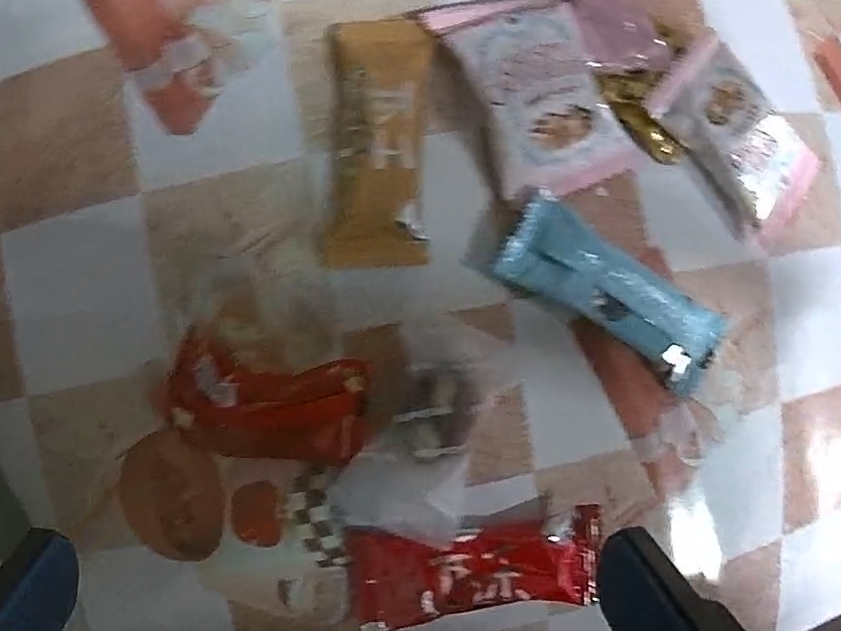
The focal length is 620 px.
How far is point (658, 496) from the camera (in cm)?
24.0
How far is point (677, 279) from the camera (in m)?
0.24
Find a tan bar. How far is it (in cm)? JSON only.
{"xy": [374, 138], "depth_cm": 22.1}
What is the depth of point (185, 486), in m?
0.24
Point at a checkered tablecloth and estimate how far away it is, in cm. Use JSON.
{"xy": [69, 266], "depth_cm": 23.4}
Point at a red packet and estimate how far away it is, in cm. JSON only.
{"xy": [465, 575], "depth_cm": 22.8}
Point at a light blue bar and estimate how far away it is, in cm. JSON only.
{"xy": [605, 283], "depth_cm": 22.4}
